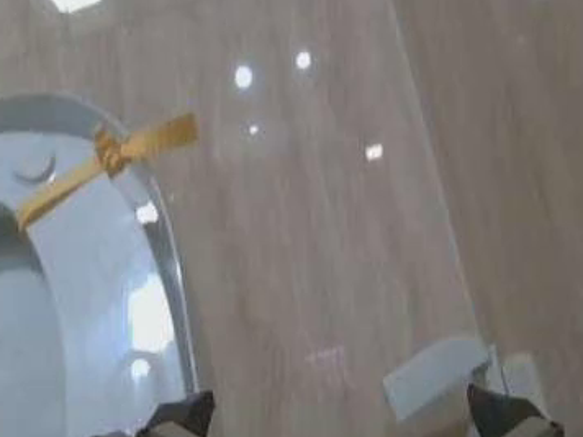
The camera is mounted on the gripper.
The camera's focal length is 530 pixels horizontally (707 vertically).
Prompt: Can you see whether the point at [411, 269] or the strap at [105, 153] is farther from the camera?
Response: the point at [411, 269]

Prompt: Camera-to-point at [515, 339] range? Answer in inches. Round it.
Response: 21 in

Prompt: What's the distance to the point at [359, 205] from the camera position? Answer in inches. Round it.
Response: 28 in

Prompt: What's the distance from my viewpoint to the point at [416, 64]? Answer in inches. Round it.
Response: 28 in

